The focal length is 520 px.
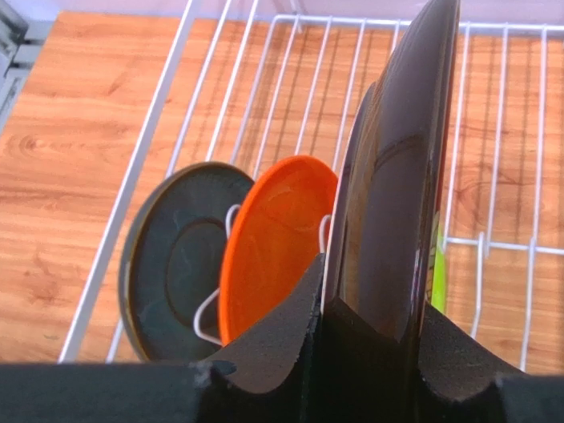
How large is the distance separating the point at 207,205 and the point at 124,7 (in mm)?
302

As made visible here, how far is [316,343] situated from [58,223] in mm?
423

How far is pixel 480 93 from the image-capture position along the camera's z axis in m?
0.410

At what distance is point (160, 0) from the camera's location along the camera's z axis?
511mm

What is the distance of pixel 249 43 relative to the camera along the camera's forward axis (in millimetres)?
490

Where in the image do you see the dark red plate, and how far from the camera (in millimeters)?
[401,163], 90 millimeters

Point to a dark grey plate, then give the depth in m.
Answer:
[174,259], 0.314 m

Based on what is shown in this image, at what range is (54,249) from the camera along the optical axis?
1.511 ft

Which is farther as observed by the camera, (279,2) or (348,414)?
(279,2)

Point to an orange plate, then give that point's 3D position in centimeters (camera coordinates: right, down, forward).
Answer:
(276,227), at (-0.2, 0.9, 28.6)

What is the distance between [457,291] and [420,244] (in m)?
0.297

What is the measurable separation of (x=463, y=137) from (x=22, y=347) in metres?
0.381

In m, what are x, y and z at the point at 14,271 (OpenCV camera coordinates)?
(-0.216, 0.049, 0.463)

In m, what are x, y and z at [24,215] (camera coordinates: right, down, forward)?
(-0.217, 0.003, 0.481)

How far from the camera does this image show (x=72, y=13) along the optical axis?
563mm

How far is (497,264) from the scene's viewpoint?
0.357m

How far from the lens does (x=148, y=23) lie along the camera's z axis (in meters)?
0.531

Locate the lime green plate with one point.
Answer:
(437,271)

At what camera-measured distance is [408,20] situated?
0.443 metres

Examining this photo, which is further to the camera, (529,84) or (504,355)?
(529,84)

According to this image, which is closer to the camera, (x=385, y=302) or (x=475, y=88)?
(x=385, y=302)
